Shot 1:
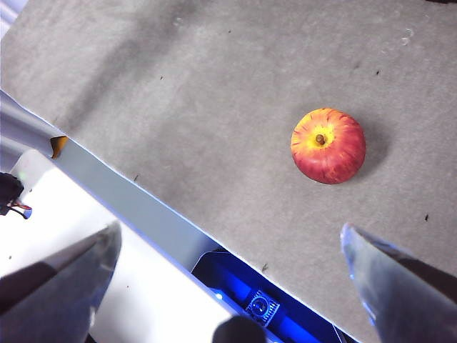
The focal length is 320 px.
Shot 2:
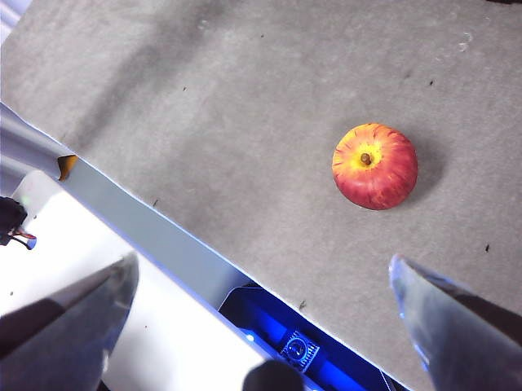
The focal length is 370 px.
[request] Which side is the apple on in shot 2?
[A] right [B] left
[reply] A
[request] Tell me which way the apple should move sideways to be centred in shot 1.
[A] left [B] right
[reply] A
